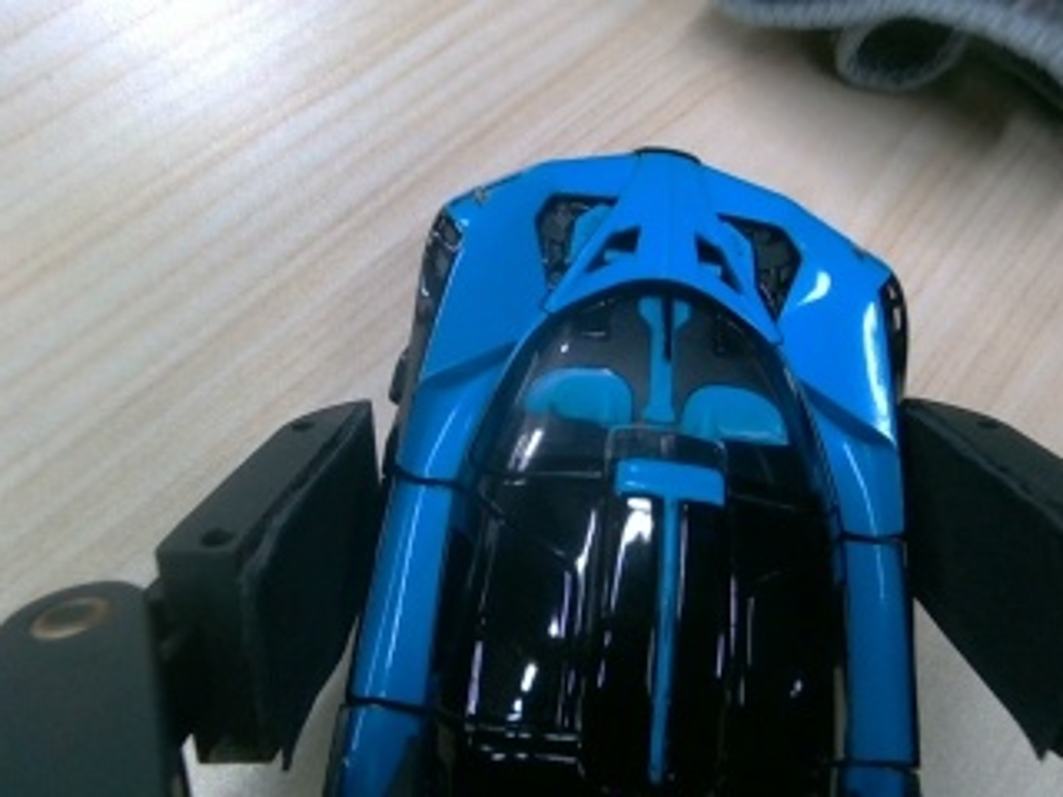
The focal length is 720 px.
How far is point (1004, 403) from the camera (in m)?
0.121
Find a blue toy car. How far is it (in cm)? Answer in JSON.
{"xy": [636, 632], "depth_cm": 6.9}
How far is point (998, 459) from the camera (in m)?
0.072
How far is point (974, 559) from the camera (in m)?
0.074
